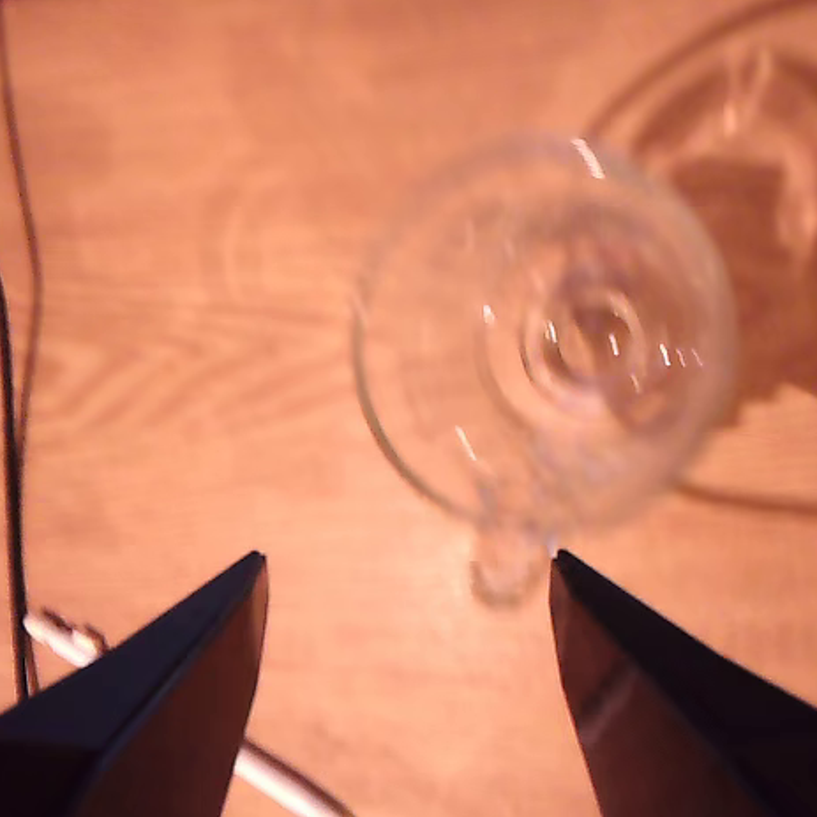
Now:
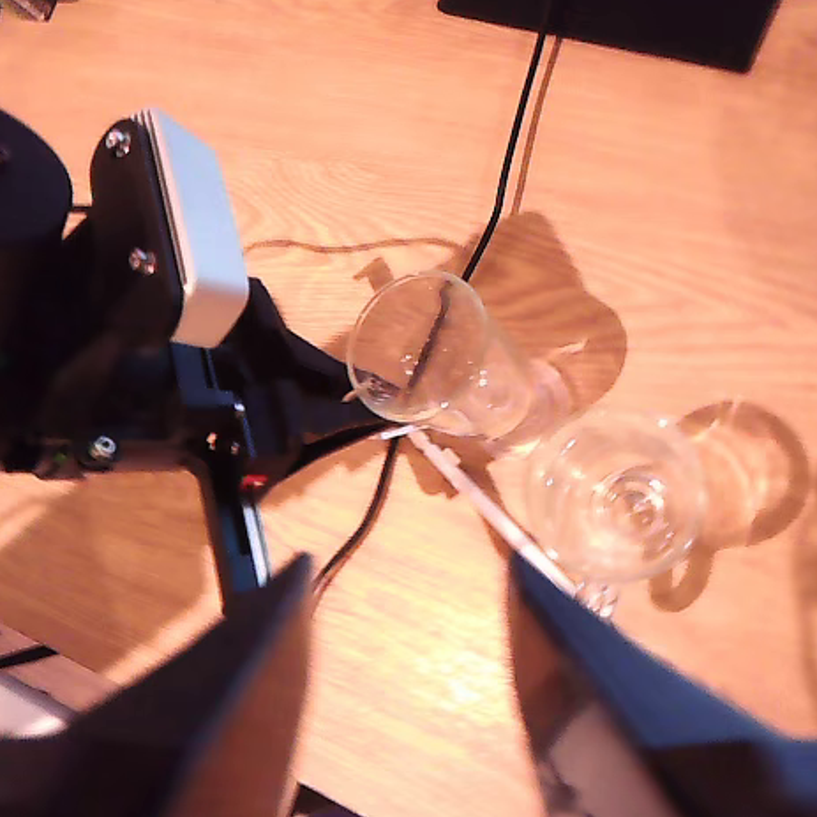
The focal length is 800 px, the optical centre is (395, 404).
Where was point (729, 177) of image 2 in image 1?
[268, 139]
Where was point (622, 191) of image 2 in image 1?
[150, 204]
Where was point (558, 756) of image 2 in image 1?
on the gripper
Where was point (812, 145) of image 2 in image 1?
[352, 54]
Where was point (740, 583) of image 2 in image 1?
[457, 707]
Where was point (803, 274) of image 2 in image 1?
[400, 254]
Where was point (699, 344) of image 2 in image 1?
[311, 396]
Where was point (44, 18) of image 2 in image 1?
out of view
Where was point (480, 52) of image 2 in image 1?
out of view
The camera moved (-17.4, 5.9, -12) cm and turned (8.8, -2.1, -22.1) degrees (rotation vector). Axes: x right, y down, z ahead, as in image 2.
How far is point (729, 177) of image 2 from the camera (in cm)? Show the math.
In image 1: (268, 139)
Lens distortion: small
Corrected for the turn = (268, 139) rotated by (-8.8, 2.1, 22.1) degrees = (383, 246)
Parallax in x = 383 - 729 = -346 px
Pixels from centre = 383 - 395 = -12 px
Depth = (focal length * move right - pixels from centre * move ahead) / parallax = (800 * (-17.4) - (-12) * (-12)) / (-346) = (-13920 - 144) / (-346) = -14064 / (-346) = 40.6 cm
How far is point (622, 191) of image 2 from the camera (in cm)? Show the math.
In image 1: (150, 204)
Lens distortion: small
Corrected for the turn = (150, 204) rotated by (-8.8, 2.1, 22.1) degrees = (255, 261)
Parallax in x = 255 - 622 = -367 px
Pixels from centre = 255 - 395 = -140 px
Depth = (focal length * move right - pixels from centre * move ahead) / parallax = (800 * (-17.4) - (-140) * (-12)) / (-367) = (-13920 - 1680) / (-367) = -15600 / (-367) = 42.5 cm
